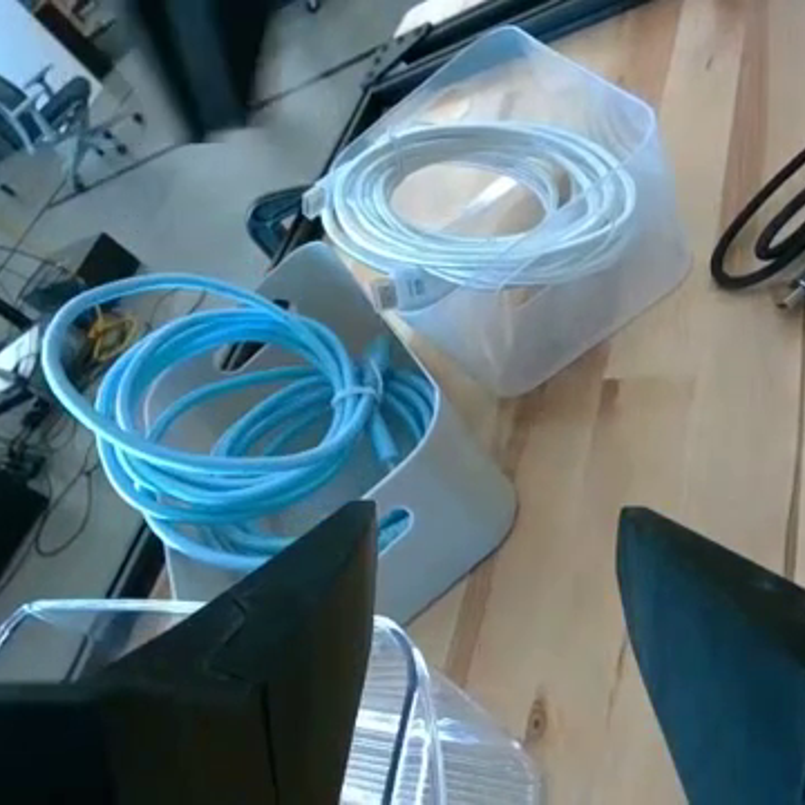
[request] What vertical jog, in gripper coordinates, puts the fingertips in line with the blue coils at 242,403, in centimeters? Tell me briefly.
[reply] Move 8.1 cm down.
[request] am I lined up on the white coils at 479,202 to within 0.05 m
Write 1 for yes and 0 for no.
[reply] 1
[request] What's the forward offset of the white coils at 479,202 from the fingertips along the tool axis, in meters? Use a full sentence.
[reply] Projected onto the approach axis, the distance from the fingertips to the white coils at 479,202 comes to 0.386 m.
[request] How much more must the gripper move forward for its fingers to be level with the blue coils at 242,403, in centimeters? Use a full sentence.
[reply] The fingertips would draw level with the blue coils at 242,403 after a forward move of 28.9 cm.
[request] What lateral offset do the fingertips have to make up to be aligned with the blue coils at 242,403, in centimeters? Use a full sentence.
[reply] The lateral offset of the blue coils at 242,403 from the gripper fingertips is 11.8 cm to the left.
